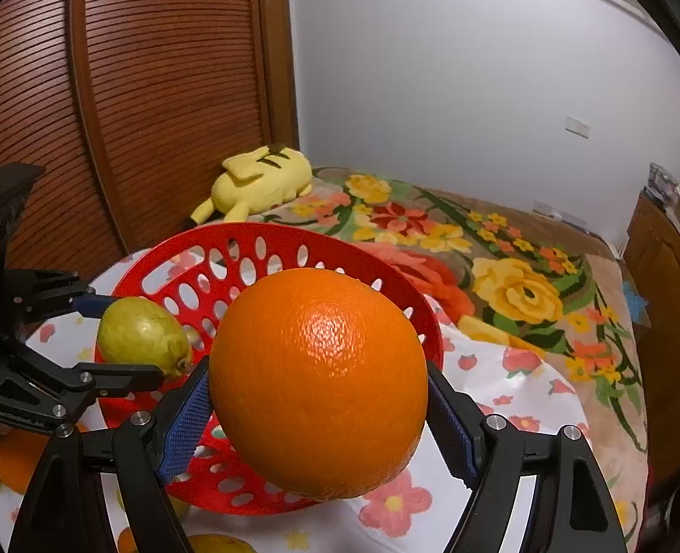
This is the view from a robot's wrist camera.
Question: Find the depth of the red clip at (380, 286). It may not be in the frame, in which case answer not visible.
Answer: not visible

Question: Can you see the bed?
Answer: Yep

